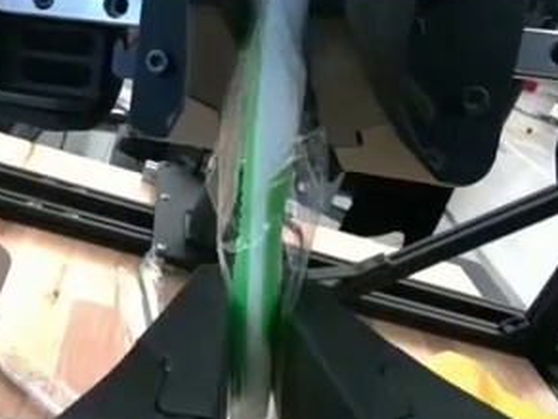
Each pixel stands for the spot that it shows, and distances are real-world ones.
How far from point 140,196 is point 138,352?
625 mm

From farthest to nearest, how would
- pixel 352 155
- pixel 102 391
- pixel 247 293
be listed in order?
pixel 352 155, pixel 247 293, pixel 102 391

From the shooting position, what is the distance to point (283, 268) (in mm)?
91

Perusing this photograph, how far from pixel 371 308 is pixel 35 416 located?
379 mm

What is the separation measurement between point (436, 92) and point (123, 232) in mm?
490

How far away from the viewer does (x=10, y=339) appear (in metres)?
0.425

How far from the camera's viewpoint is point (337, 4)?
73 millimetres

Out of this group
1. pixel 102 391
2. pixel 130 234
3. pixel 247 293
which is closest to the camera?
pixel 102 391

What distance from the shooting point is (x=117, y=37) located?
158 millimetres

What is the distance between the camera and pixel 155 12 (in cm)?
13.2

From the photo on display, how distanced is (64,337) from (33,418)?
0.084m

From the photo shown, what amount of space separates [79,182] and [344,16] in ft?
2.050

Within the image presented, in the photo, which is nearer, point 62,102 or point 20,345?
point 62,102

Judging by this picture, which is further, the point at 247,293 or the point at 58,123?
the point at 58,123

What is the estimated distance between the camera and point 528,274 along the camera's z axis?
321.2 centimetres

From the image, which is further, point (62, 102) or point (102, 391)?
point (62, 102)

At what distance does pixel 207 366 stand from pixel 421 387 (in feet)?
0.077

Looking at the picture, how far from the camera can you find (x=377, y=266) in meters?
0.647

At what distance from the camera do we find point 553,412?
25.10 inches

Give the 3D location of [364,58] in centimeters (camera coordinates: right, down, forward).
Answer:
(1.1, -2.0, 8.6)

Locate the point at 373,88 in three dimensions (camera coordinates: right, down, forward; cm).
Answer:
(1.4, -1.8, 9.5)

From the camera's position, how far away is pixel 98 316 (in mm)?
487

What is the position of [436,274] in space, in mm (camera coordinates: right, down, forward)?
(195, 82, 820)
